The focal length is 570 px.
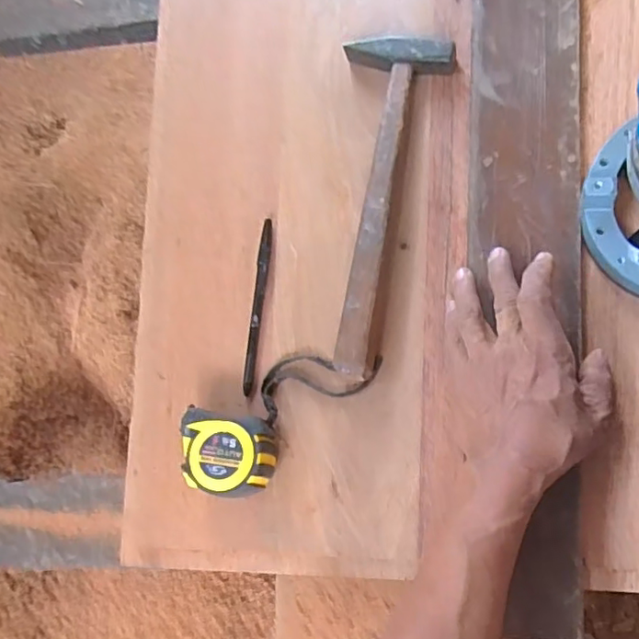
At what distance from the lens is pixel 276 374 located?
0.482 metres

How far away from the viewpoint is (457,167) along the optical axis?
487mm

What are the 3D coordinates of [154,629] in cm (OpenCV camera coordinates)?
(-17.2, 32.8, 57.9)

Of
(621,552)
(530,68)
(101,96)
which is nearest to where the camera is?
(621,552)

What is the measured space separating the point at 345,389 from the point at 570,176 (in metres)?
0.239

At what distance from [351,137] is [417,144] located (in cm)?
5.9

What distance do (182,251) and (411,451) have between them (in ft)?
0.890

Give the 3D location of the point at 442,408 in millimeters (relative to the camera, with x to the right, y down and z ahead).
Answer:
(98, 71, 433)

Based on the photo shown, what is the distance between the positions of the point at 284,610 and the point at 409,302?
0.286 m

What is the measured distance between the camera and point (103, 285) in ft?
2.260

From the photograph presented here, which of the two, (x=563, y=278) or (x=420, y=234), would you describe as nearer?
(x=563, y=278)

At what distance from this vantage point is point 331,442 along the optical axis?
1.481 feet

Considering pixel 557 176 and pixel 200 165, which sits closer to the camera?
pixel 557 176

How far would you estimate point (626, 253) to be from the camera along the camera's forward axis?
406 millimetres

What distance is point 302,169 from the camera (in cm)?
53.1

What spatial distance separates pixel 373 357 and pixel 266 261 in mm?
132

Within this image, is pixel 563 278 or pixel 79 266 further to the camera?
pixel 79 266

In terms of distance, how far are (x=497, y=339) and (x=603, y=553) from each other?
0.174 m

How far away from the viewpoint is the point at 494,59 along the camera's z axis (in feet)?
1.621

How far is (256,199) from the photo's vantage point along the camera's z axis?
21.03 inches

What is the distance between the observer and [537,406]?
0.356 metres

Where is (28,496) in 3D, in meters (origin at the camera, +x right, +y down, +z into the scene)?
(-0.264, 0.170, 0.551)

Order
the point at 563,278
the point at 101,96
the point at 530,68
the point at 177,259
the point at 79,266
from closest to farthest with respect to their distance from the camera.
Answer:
the point at 563,278 → the point at 530,68 → the point at 177,259 → the point at 79,266 → the point at 101,96
